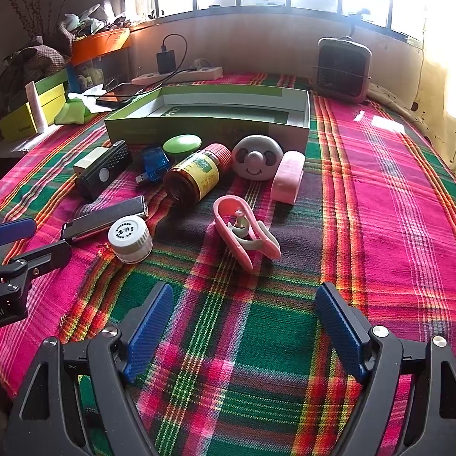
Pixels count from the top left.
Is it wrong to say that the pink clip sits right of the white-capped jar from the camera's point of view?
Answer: no
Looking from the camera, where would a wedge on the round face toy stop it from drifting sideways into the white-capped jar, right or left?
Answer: left
